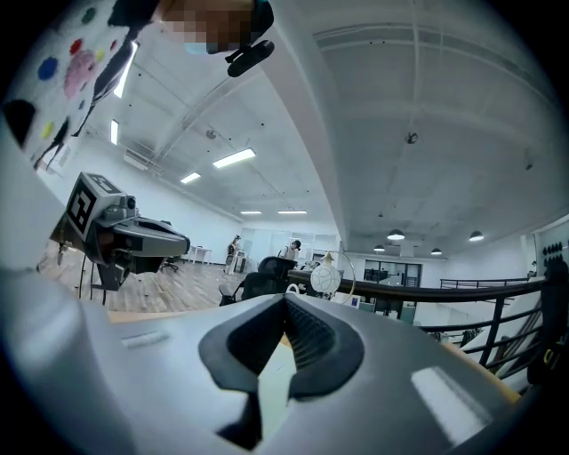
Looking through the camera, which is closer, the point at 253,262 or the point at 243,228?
the point at 253,262

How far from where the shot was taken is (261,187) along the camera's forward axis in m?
4.807

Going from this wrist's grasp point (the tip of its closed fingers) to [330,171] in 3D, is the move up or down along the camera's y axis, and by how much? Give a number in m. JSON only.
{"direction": "up", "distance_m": 0.732}

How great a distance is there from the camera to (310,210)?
5.477 meters

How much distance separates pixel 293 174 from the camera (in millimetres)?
3855

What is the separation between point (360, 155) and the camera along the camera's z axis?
2.351 m

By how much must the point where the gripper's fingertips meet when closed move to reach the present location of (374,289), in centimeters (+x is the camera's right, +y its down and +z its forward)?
(51.1, 29.6, 52.3)

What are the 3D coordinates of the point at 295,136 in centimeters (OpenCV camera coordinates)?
(24.3, -196.4, 259.0)

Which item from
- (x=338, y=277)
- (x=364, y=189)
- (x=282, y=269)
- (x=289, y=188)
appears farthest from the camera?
(x=289, y=188)

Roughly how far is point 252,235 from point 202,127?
441.3 centimetres

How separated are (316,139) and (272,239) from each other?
4709mm

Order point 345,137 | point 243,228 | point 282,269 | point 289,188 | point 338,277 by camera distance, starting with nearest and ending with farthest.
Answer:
point 338,277 < point 282,269 < point 345,137 < point 289,188 < point 243,228

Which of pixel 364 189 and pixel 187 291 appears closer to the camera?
pixel 187 291

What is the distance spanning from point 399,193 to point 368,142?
199.0 centimetres

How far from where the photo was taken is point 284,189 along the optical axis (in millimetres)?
4720

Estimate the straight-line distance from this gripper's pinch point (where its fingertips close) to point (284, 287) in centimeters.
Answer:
99.8

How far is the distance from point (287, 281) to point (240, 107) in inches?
120.04

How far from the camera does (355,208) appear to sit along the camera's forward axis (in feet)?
13.514

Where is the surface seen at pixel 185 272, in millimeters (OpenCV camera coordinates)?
(-2988, 1375, 3412)

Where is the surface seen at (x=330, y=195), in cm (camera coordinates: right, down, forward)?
(72.0, -50.1, 202.2)

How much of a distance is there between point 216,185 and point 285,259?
17.262ft

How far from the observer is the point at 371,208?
3.870 meters

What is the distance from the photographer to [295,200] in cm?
529.8

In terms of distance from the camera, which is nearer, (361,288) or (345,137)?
(361,288)

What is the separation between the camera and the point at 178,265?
389.6 cm

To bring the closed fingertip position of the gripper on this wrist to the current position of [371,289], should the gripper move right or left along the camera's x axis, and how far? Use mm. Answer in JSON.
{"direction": "right", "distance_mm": 494}

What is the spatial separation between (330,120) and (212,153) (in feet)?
10.699
